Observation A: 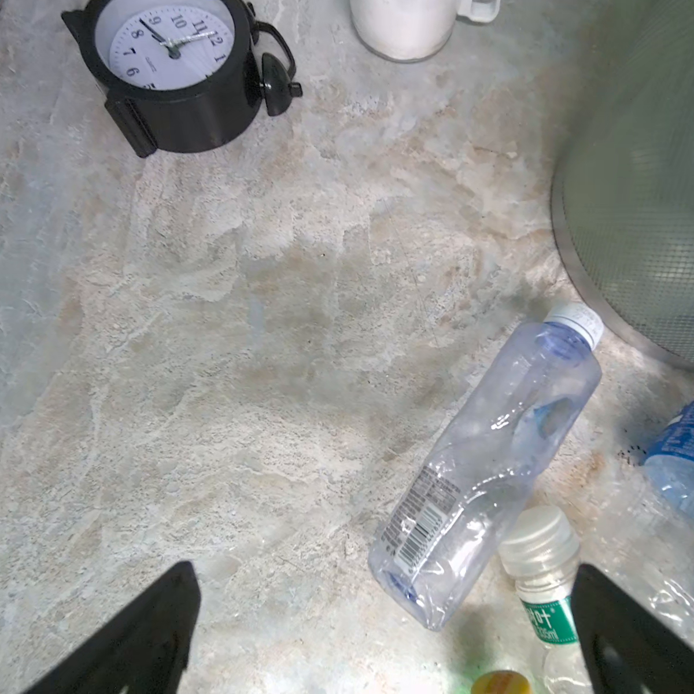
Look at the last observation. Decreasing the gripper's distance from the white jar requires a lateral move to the right.
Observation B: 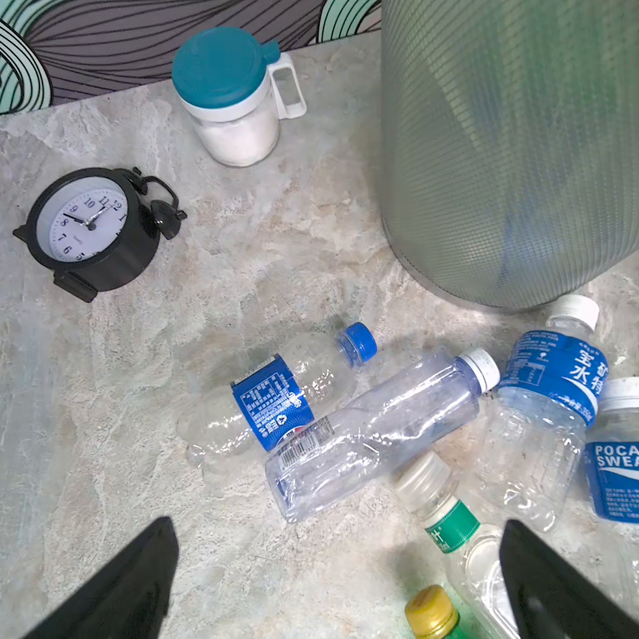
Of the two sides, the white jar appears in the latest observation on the left.
